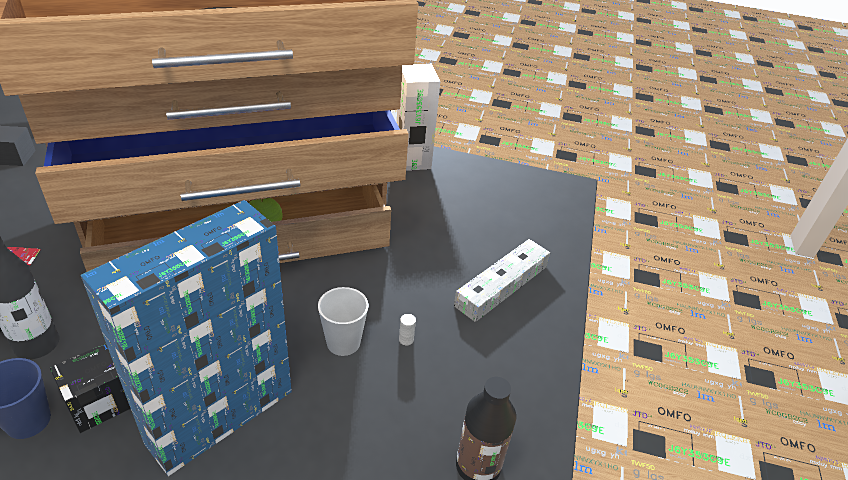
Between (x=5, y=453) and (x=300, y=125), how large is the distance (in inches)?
23.62

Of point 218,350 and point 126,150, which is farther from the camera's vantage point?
point 126,150

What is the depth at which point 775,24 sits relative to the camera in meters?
4.569

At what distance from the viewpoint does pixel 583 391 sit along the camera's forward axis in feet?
6.872

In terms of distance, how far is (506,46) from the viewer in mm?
3969

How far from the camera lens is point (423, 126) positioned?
4.185ft

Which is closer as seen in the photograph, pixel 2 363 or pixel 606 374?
pixel 2 363

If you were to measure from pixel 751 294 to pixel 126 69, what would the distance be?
94.07 inches

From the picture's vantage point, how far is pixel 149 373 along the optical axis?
69.5 centimetres

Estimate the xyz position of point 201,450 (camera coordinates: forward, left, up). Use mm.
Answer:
(835, 283, -268)

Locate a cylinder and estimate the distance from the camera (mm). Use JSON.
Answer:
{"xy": [407, 329], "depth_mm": 973}

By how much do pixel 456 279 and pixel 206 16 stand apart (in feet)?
1.890

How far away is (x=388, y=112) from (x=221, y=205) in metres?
0.381

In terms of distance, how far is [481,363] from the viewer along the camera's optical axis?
0.983m

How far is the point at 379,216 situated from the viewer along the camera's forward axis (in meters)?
1.096

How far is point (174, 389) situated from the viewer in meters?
0.737

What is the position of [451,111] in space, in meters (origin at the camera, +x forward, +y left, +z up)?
(3.342, -0.140, 0.654)

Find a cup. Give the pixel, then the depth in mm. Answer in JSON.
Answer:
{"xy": [343, 310], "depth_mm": 985}

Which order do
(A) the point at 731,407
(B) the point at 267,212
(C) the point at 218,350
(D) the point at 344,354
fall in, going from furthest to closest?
(A) the point at 731,407 > (B) the point at 267,212 > (D) the point at 344,354 > (C) the point at 218,350
